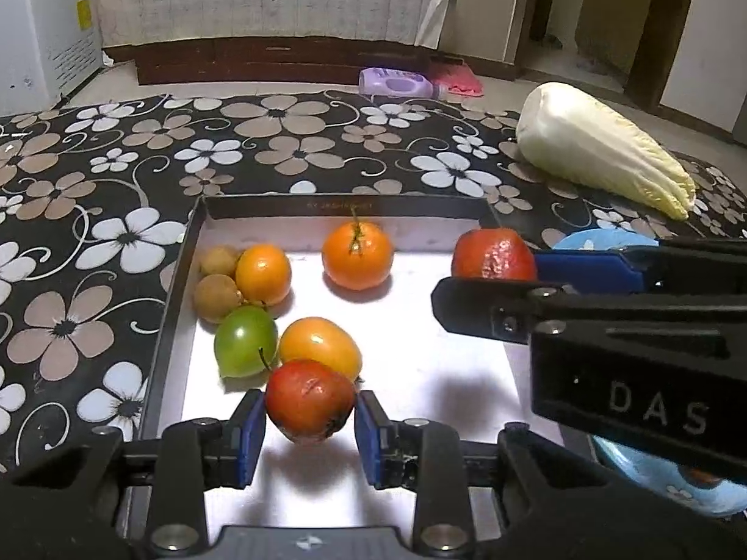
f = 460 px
> Suppose the picture is shown in a mirror. Does the green fruit located at (246, 341) then appear on the right?
(A) no
(B) yes
B
> Subtracting the camera distance of the red fruit located at (310, 405) from that of the orange located at (263, 274), is the result positive or negative?
(A) negative
(B) positive
B
